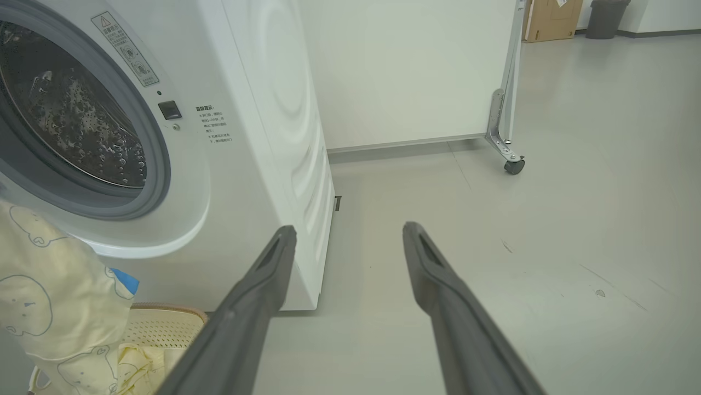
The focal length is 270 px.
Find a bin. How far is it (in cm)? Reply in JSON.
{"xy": [605, 17], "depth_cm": 216.1}
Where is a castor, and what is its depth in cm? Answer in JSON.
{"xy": [514, 164], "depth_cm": 86.7}
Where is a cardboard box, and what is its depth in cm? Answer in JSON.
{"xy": [550, 20], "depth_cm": 223.6}
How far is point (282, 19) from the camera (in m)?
0.470
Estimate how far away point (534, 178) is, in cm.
85.2
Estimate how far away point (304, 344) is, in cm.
53.8
